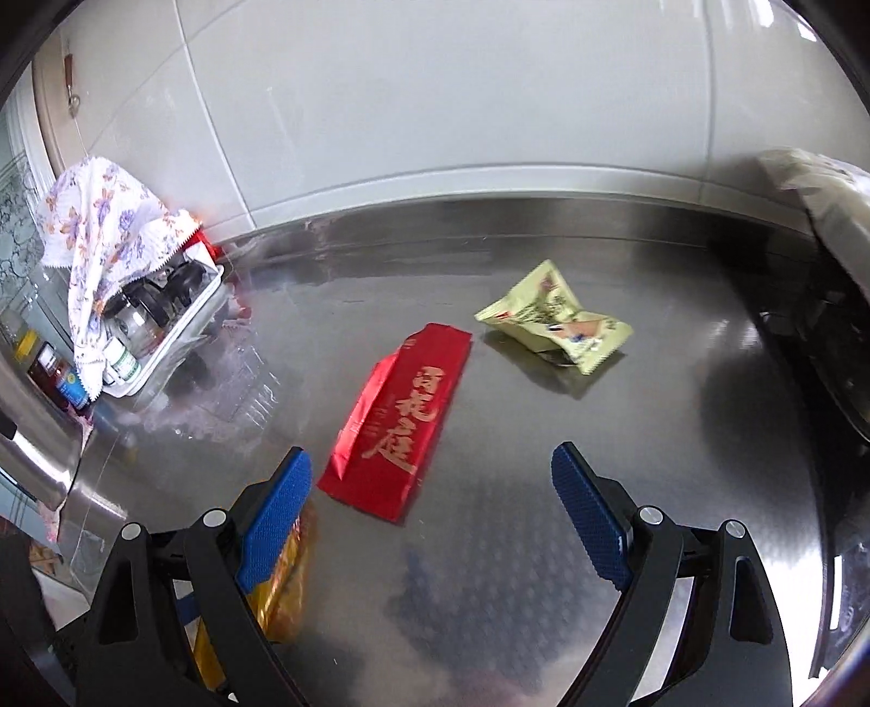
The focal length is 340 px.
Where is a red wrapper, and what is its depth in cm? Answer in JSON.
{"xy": [379, 455], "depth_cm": 18.7}
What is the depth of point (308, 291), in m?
0.352
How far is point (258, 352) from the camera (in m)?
0.296
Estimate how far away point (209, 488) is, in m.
0.200
